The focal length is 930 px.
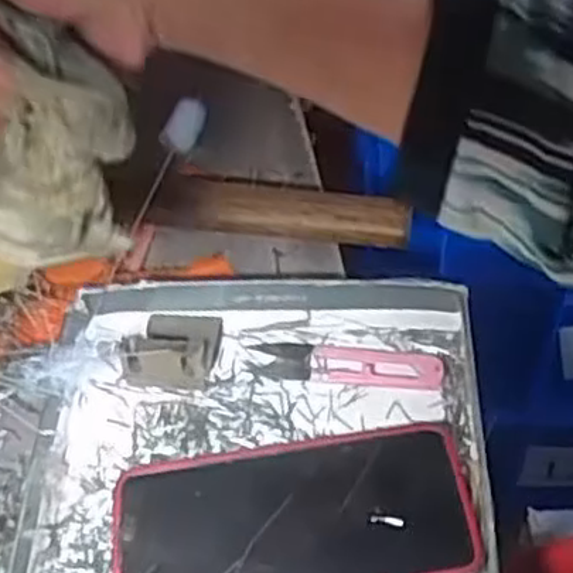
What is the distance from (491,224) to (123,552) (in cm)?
21.5

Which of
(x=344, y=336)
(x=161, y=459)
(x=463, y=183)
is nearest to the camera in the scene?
(x=463, y=183)

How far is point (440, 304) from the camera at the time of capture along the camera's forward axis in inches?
19.44

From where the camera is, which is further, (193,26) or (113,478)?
(113,478)

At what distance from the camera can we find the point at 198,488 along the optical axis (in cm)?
43.6

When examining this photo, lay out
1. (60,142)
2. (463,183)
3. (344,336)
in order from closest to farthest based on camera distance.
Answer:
(60,142) < (463,183) < (344,336)

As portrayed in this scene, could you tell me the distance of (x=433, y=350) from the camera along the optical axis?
1.645ft

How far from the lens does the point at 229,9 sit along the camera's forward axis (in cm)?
29.2

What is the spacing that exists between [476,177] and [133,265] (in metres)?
0.267

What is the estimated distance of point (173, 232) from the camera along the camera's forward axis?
1.828ft

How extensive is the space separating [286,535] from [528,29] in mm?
242

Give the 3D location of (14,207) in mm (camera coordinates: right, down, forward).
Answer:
(-93, -27, 330)

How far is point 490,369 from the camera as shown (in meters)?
0.932

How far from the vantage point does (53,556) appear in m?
0.431

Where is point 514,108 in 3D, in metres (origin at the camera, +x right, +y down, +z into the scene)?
(0.083, -0.065, 0.331)

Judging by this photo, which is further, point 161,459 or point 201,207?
point 201,207

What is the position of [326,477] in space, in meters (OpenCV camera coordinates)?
(0.019, 0.090, 0.438)

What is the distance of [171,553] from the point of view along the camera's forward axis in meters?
0.418

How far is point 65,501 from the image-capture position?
454 mm

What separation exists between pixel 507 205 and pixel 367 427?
16.0 centimetres

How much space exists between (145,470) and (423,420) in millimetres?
141

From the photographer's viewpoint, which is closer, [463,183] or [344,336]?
[463,183]

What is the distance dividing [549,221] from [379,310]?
0.533 feet
